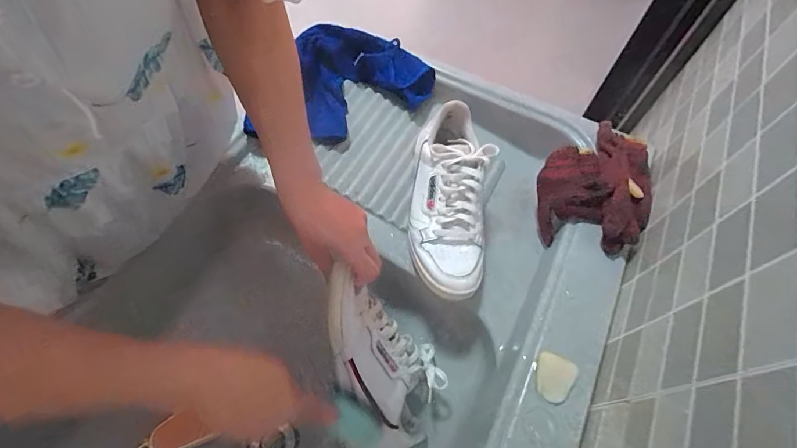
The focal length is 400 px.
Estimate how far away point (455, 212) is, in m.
0.486
